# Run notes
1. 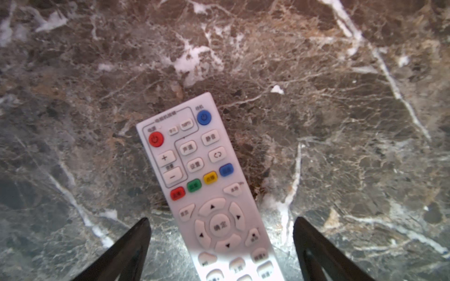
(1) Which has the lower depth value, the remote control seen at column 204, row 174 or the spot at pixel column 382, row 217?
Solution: The remote control seen at column 204, row 174, I think.
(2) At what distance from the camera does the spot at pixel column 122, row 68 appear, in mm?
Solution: I'd estimate 106 mm.
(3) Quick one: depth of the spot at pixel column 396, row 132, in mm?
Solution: Looks like 121 mm.
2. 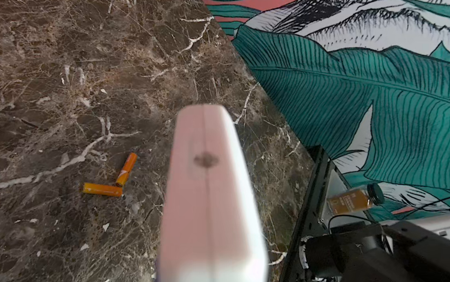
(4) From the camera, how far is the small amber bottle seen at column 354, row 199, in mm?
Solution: The depth is 612 mm.
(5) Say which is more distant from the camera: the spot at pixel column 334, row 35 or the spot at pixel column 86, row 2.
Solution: The spot at pixel column 334, row 35 is deeper.
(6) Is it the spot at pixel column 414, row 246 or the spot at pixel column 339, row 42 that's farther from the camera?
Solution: Probably the spot at pixel column 339, row 42.
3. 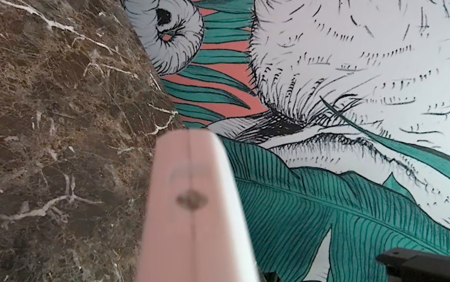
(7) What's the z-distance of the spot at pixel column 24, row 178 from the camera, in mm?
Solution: Looks like 310 mm.
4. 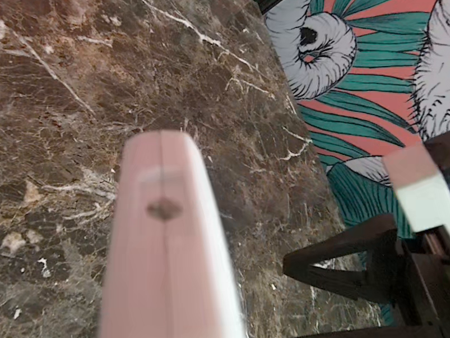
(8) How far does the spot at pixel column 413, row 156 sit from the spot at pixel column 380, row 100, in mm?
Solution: Roughly 607 mm in a straight line.
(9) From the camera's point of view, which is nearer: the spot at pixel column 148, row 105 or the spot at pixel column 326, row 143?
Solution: It looks like the spot at pixel column 148, row 105 is nearer.
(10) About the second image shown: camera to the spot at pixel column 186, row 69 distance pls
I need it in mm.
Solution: About 491 mm from the camera.
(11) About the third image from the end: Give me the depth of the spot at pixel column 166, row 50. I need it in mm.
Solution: Looks like 472 mm.
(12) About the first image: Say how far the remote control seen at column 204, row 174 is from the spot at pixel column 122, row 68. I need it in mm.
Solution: Best guess: 87 mm.
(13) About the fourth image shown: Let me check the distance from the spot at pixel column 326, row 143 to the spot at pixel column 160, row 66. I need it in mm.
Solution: My estimate is 478 mm.
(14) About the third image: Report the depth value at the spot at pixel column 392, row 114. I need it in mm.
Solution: The depth is 694 mm.
